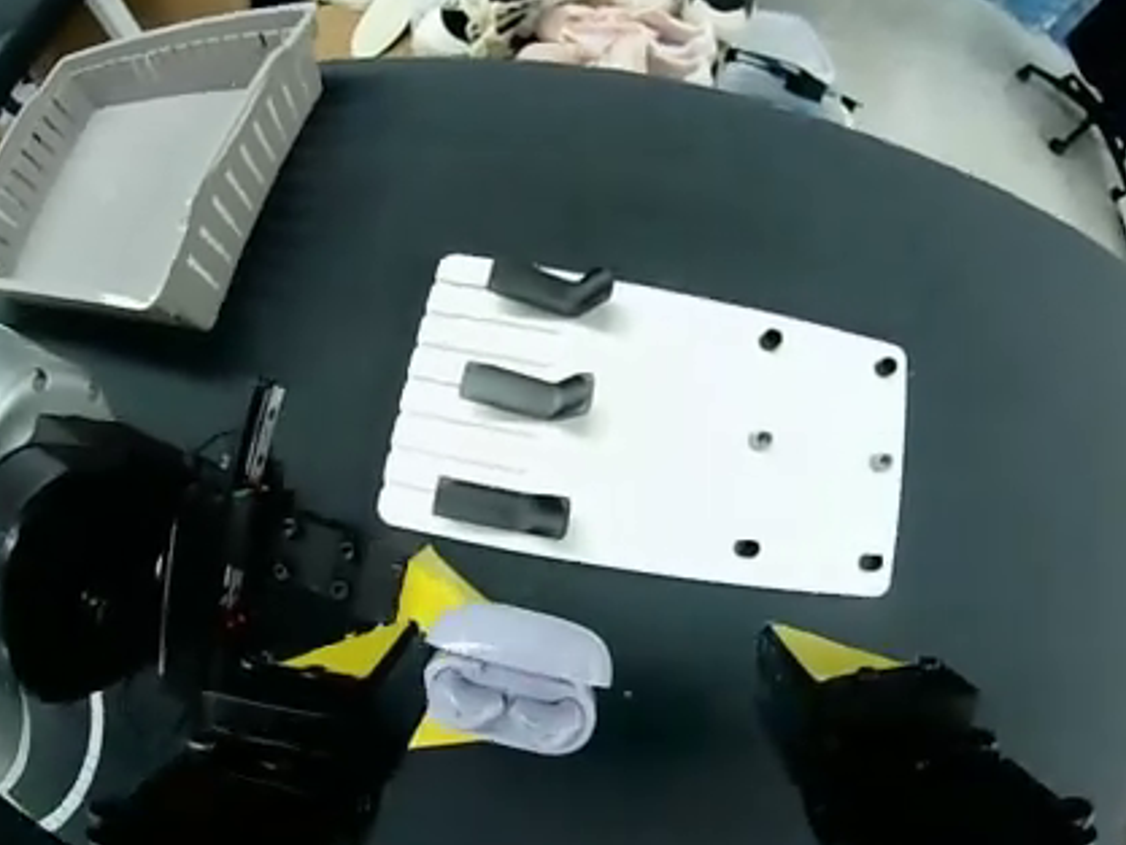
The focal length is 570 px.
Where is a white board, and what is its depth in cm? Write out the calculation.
Location: (738, 462)
Opposite edges: (629, 572), (677, 295)
Size in the image = √((677 − 629)² + (572 − 295)²) = 281 px
True size ≈ 16.0 cm
Distance = focal length × true size ÷ size in the image = 570 × 16.0 ÷ 281 = 32.5 cm
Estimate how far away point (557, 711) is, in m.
0.140
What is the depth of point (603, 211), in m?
0.347
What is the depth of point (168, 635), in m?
0.138
